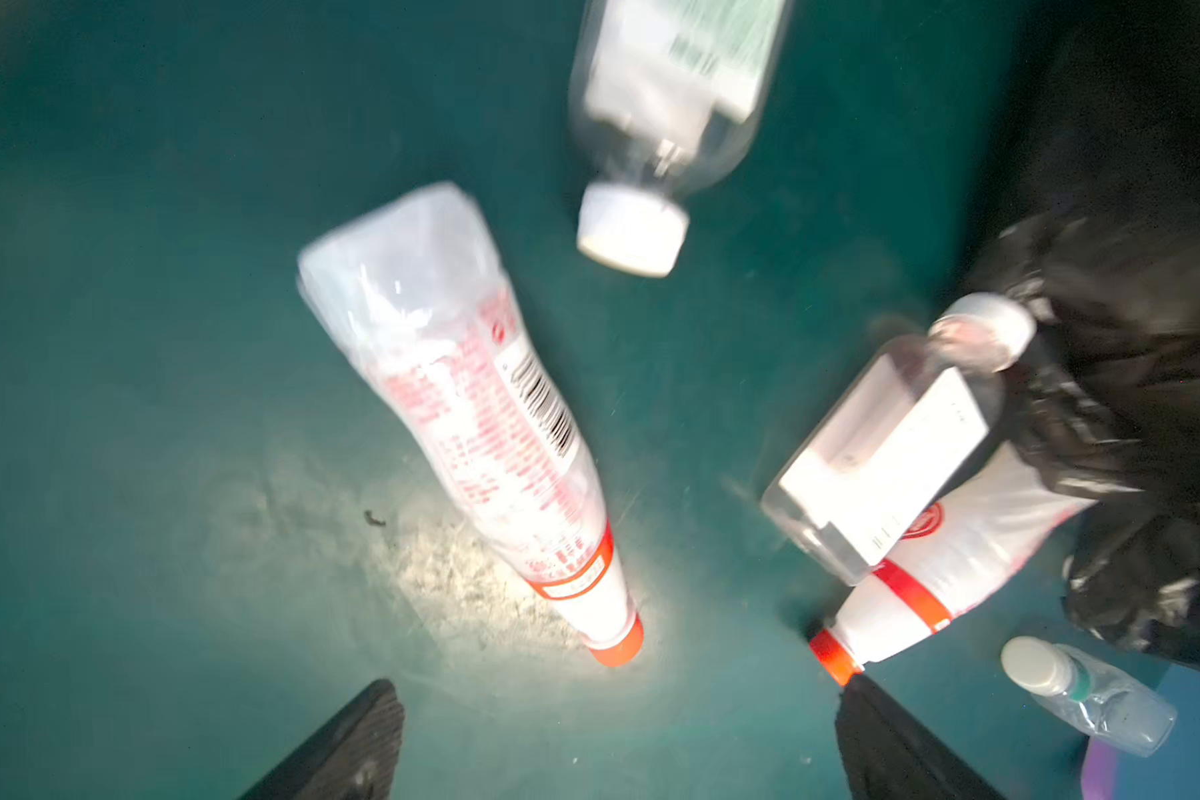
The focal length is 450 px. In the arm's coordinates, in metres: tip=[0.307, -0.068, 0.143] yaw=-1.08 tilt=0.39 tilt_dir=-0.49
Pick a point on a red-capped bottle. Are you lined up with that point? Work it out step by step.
Red-capped bottle: at (471, 429)
Spot straight below the gripper: (540, 520)
Gap right in the image ~ -0.023 m
Gap up in the image ~ 0.037 m
Image right, in the arm's axes = (cos(yaw), sin(yaw)) = (cos(-1.08), sin(-1.08)) = (0.471, -0.882)
Image up, in the arm's axes = (-sin(yaw), cos(yaw)) = (0.882, 0.471)
Move = gap right * image right + gap up * image up = -0.023 * (0.471, -0.882) + 0.037 * (0.882, 0.471) = (0.022, 0.038) m
Target = tip + move = (0.307, -0.068) + (0.022, 0.038) = (0.329, -0.030) m
Distance to move = sqrt(0.022**2 + 0.038**2) = 0.044 m
Lined up (within 0.02 m)? 0.044 >= 0.02, so no
